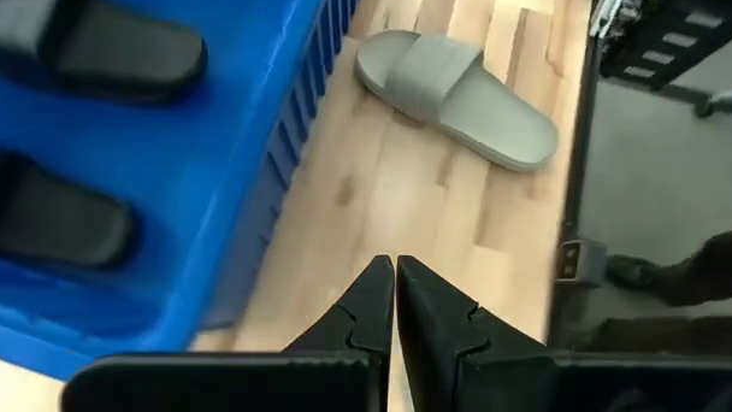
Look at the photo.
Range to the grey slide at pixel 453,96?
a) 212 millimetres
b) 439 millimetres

b

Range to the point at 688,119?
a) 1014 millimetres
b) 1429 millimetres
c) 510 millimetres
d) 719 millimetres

b

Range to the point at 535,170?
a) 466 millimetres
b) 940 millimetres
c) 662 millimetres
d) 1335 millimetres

a

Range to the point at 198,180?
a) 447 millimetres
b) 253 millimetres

a

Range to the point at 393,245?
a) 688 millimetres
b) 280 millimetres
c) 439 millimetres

c

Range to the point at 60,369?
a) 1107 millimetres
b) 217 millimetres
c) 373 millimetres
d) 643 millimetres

b

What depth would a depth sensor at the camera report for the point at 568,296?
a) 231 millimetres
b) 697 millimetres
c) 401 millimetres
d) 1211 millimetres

c

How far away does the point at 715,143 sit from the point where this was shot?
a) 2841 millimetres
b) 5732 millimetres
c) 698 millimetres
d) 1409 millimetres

d

